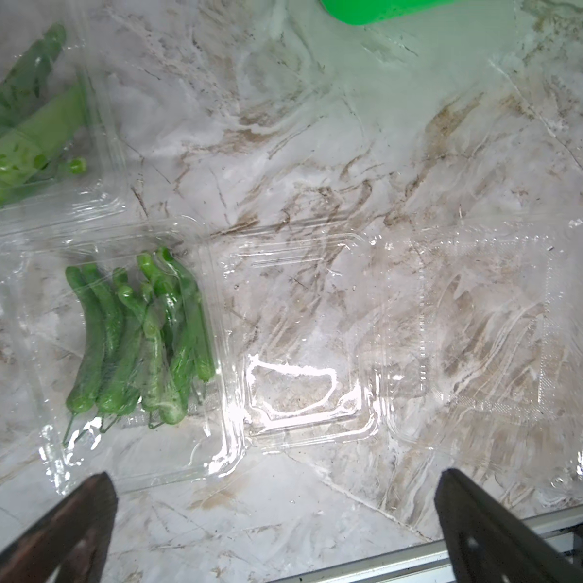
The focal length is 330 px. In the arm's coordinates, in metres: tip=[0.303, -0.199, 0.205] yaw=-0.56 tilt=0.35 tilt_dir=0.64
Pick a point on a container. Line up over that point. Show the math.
Container: pixel (145, 456)
Spot straight below the gripper: (248, 330)
Offset right in the picture ≈ -0.093 m
Offset up in the picture ≈ -0.106 m
Picture right, in the arm's axes = (cos(yaw), sin(yaw)) = (cos(-0.56), sin(-0.56)) = (0.847, -0.531)
Picture up, in the arm's axes = (-sin(yaw), cos(yaw)) = (0.531, 0.847)
Move = offset right × picture right + offset up × picture up = -0.093 × (0.847, -0.531) + (-0.106) × (0.531, 0.847) = (-0.135, -0.040) m
Goal = tip + move = (0.303, -0.199) + (-0.135, -0.040) = (0.168, -0.239) m
Length of the move = √((-0.135)² + (-0.040)²) = 0.141 m
Lined up to begin with (within 0.02 m)? 0.141 ≥ 0.02, so no
